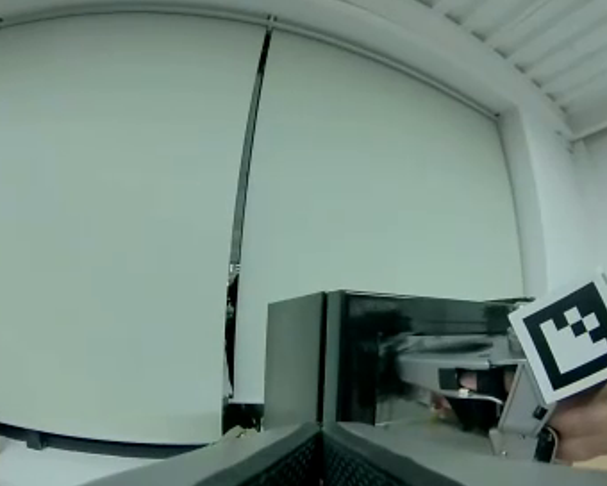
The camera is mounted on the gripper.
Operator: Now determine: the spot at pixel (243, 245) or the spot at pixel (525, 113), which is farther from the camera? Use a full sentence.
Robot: Seen from the camera, of the spot at pixel (243, 245) and the spot at pixel (525, 113) the further one is the spot at pixel (525, 113).
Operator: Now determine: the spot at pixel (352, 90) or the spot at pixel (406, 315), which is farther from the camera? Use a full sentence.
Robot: Seen from the camera, of the spot at pixel (352, 90) and the spot at pixel (406, 315) the further one is the spot at pixel (352, 90).
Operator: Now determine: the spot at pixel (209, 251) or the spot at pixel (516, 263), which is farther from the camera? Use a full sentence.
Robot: Seen from the camera, of the spot at pixel (209, 251) and the spot at pixel (516, 263) the further one is the spot at pixel (516, 263).
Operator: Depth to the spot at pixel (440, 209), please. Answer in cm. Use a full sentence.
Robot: Measured from the camera, the spot at pixel (440, 209) is 140 cm away.
